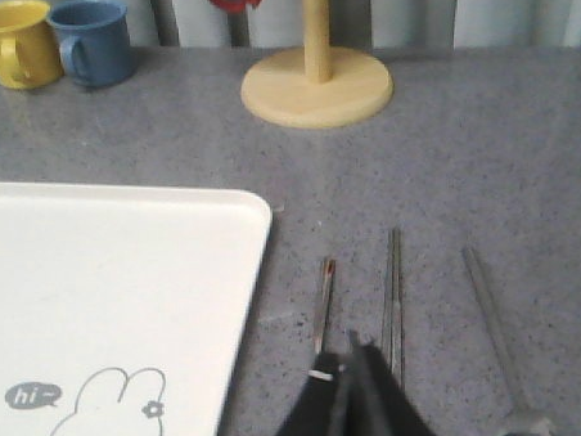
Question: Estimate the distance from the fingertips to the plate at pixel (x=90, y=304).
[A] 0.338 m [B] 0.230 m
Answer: [A]

